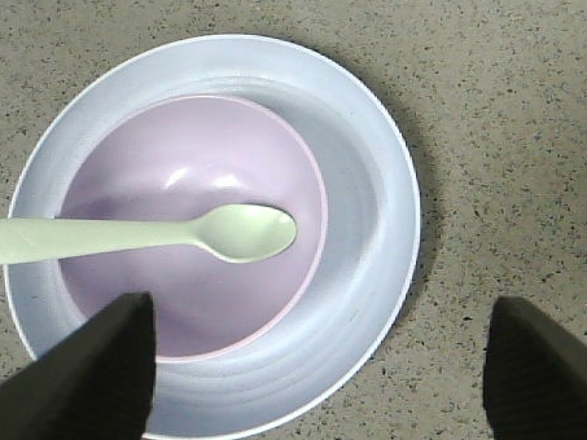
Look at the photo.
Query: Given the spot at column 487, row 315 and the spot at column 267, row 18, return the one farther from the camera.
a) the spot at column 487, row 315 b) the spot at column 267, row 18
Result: b
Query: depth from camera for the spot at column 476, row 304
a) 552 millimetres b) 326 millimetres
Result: b
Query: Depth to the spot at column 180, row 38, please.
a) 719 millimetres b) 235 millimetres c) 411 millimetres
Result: c
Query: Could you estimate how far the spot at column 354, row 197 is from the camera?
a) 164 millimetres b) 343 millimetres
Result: b
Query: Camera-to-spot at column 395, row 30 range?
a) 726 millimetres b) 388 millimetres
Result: b
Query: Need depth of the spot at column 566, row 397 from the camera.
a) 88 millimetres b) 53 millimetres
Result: a
